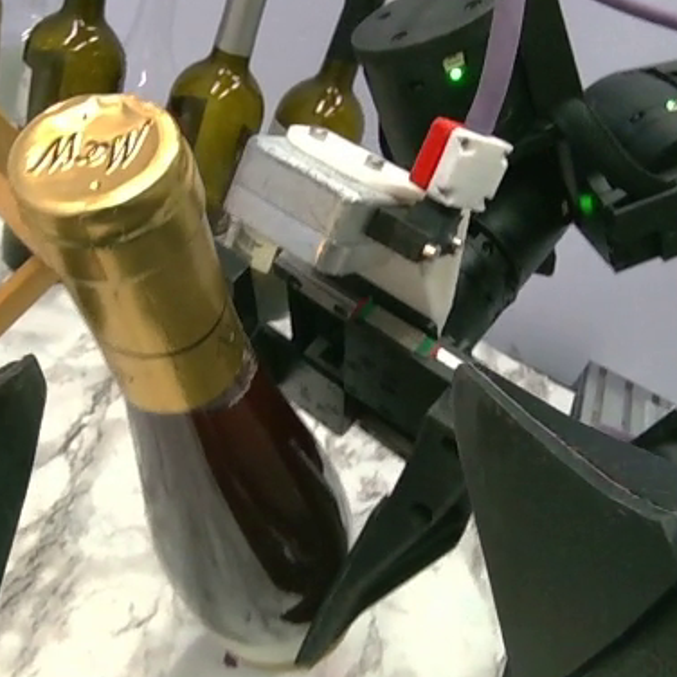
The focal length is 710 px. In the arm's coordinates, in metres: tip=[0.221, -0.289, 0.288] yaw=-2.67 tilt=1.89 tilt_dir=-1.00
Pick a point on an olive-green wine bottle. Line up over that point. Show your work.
Olive-green wine bottle: at (213, 101)
Going straight down, the gripper lands at: (240, 397)
Error right in the image ≈ -0.021 m
Error up in the image ≈ 0.396 m
Image right, in the arm's axes = (cos(yaw), sin(yaw)) = (cos(-2.67), sin(-2.67)) = (-0.891, -0.454)
Image up, in the arm's axes = (-sin(yaw), cos(yaw)) = (0.454, -0.891)
Move = error right × image right + error up × image up = -0.021 × (-0.891, -0.454) + 0.396 × (0.454, -0.891) = (0.198, -0.343) m
Goal = tip + move = (0.221, -0.289) + (0.198, -0.343) = (0.419, -0.632) m
Length of the move = √(0.198² + (-0.343)²) = 0.396 m
Lined up to begin with (within 0.02 m)? 0.396 ≥ 0.02, so no
